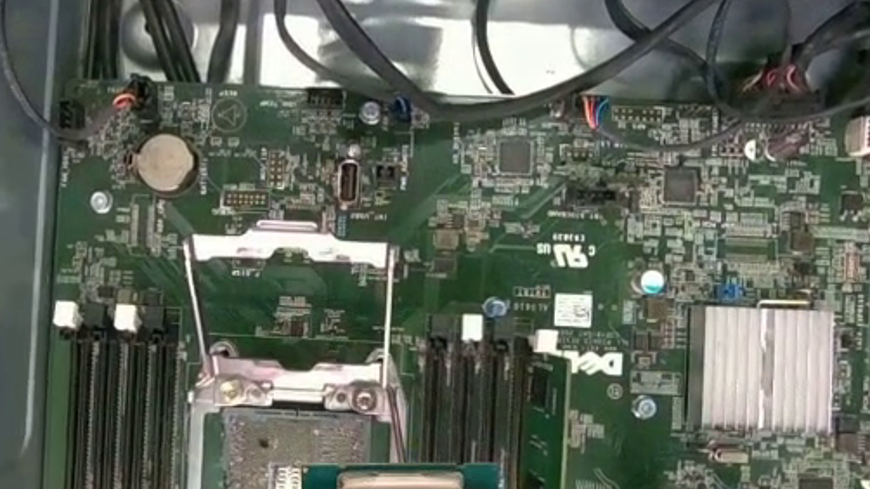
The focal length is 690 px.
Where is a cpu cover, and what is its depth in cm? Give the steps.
Location: (286, 248)
Edge pixels: (191, 238), (387, 248)
Apparent size = sqrt((387 - 191)^2 + (248 - 238)^2) = 196 px
True size: about 6.8 cm
Distance = focal length * true size / apparent size = 690 * 6.8 / 196 = 23.9 cm
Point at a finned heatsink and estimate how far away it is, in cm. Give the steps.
Location: (761, 366)
Edge pixels: (690, 369), (832, 369)
Apparent size = 832 - 690 = 142 px
True size: about 4.7 cm
Distance = focal length * true size / apparent size = 690 * 4.7 / 142 = 22.8 cm
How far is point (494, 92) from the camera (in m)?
0.255
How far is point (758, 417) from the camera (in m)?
0.225
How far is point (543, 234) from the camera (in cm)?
24.2
